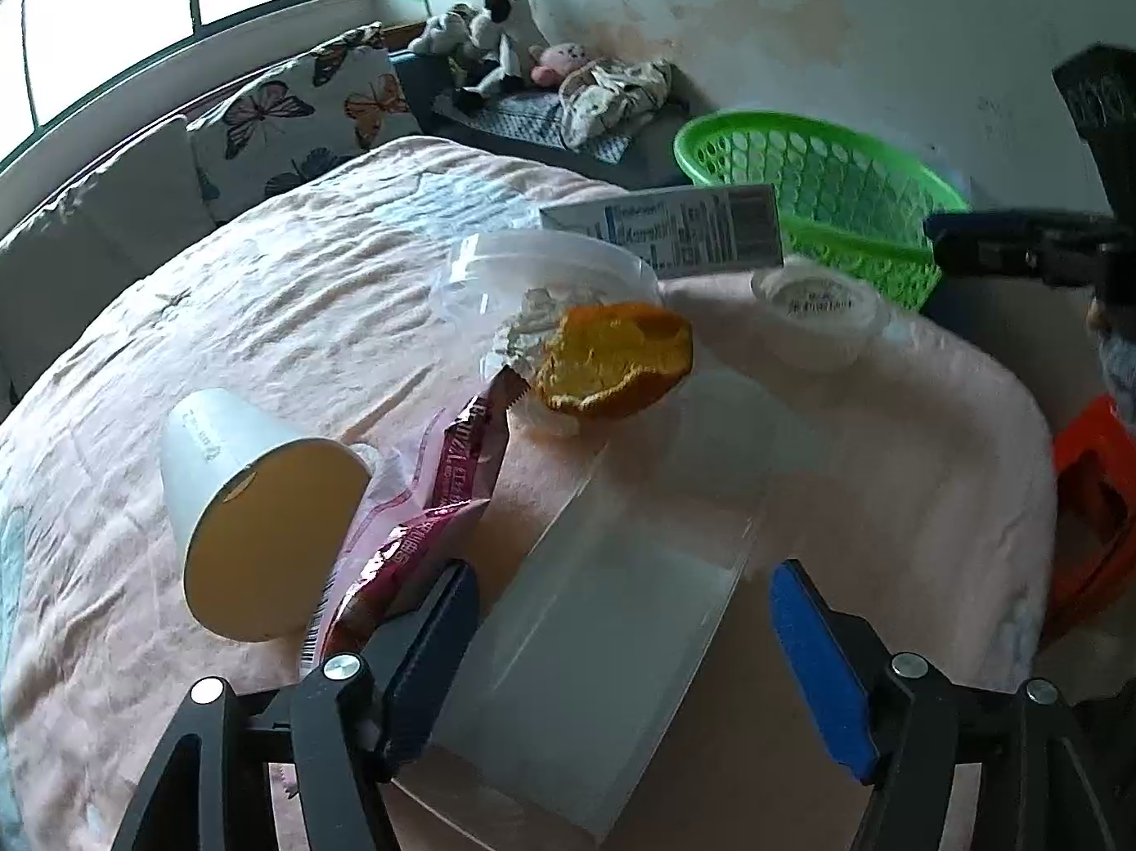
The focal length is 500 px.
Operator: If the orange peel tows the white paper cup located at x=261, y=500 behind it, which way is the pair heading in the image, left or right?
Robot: Right
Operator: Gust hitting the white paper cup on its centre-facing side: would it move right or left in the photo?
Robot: Left
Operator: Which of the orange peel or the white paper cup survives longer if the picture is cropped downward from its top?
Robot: The white paper cup
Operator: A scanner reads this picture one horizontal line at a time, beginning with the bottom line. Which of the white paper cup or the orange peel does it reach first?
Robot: The white paper cup
